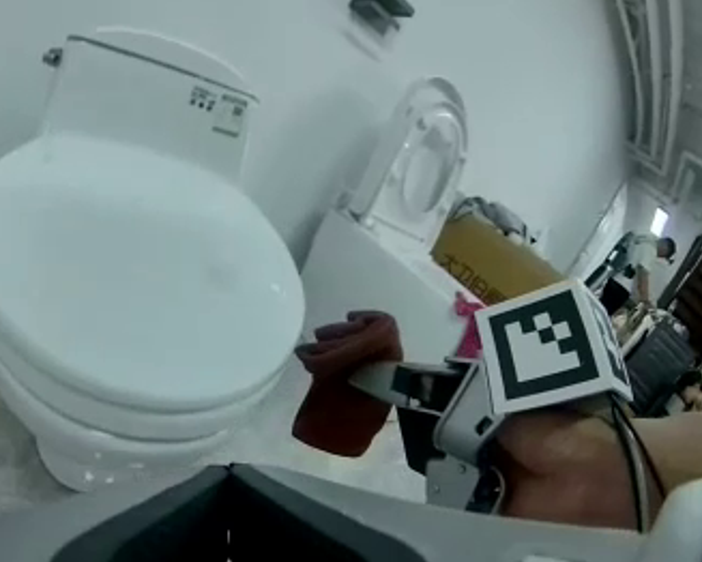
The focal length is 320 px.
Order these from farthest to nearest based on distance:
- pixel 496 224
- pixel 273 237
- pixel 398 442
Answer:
pixel 496 224 → pixel 398 442 → pixel 273 237

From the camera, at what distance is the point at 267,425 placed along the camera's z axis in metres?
0.702

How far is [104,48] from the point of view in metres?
0.360

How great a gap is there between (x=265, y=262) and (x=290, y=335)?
10.9cm

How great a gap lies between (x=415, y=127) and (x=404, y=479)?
0.986 meters

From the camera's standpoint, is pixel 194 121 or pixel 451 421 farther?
pixel 194 121

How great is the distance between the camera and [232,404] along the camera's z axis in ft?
0.578

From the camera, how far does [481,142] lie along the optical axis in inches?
63.82

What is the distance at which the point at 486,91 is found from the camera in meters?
1.441

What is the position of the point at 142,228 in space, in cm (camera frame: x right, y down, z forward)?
(-18.1, -5.1, 24.5)

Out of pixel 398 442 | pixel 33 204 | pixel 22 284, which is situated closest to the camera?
pixel 22 284

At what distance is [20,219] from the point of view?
15.5cm

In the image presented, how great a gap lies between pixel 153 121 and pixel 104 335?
492mm

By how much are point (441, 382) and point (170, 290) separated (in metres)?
0.197

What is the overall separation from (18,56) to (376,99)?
1096 mm

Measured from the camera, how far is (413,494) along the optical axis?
79.6 centimetres

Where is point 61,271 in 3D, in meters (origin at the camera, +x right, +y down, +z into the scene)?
(-0.180, -0.009, 0.150)

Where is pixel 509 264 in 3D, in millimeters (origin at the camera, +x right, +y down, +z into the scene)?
(659, -69, 1387)

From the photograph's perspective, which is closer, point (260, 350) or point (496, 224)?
point (260, 350)

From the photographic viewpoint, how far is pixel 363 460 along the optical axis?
0.786 m

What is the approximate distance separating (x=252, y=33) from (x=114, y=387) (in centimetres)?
97.7

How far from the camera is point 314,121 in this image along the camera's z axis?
3.355 ft

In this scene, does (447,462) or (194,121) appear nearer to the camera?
(447,462)
